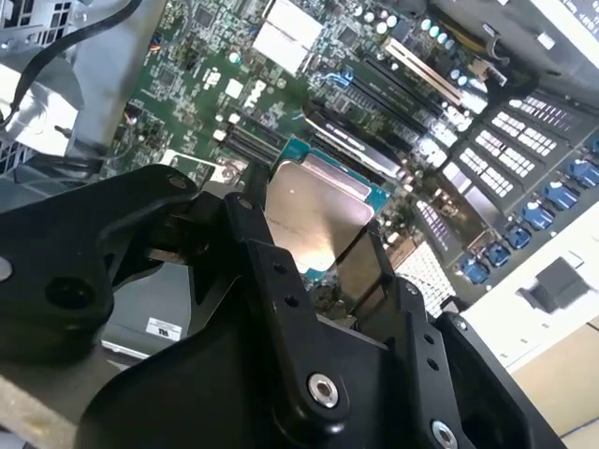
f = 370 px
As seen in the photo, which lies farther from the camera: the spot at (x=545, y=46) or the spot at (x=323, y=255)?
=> The spot at (x=545, y=46)
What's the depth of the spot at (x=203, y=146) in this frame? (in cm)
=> 35 centimetres
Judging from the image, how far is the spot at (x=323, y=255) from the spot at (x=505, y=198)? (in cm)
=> 20 centimetres
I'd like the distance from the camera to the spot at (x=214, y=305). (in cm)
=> 9 centimetres
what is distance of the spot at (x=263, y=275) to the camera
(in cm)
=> 8 centimetres
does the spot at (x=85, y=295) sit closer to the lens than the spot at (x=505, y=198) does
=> Yes
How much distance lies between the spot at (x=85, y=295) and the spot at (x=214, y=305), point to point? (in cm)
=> 3 centimetres
